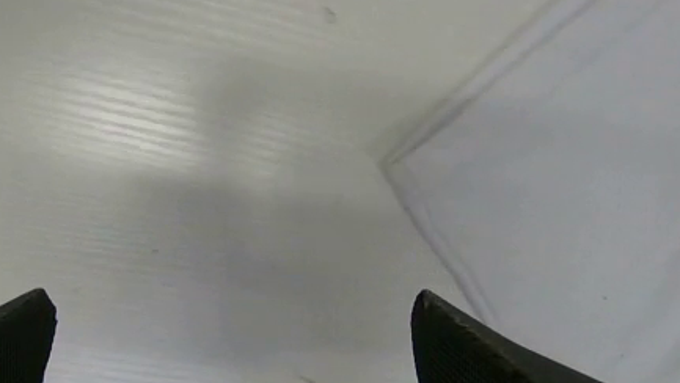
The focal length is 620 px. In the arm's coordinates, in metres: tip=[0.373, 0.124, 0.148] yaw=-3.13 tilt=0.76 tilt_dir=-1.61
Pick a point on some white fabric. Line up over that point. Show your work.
White fabric: at (586, 200)
Going straight down, the gripper lands at: (225, 230)
Offset right in the image ≈ 0.171 m
Offset up in the image ≈ 0.016 m
Image right, in the arm's axes = (cos(yaw), sin(yaw)) = (cos(-3.13), sin(-3.13)) = (-1.000, -0.012)
Image up, in the arm's axes = (-sin(yaw), cos(yaw)) = (0.012, -1.000)
Move = offset right × image right + offset up × image up = 0.171 × (-1.000, -0.012) + 0.016 × (0.012, -1.000) = (-0.171, -0.018) m
Goal = tip + move = (0.373, 0.124) + (-0.171, -0.018) = (0.202, 0.106) m
Length of the move = √((-0.171)² + (-0.018)²) = 0.172 m
Lined up to begin with (within 0.02 m)? 0.172 ≥ 0.02, so no
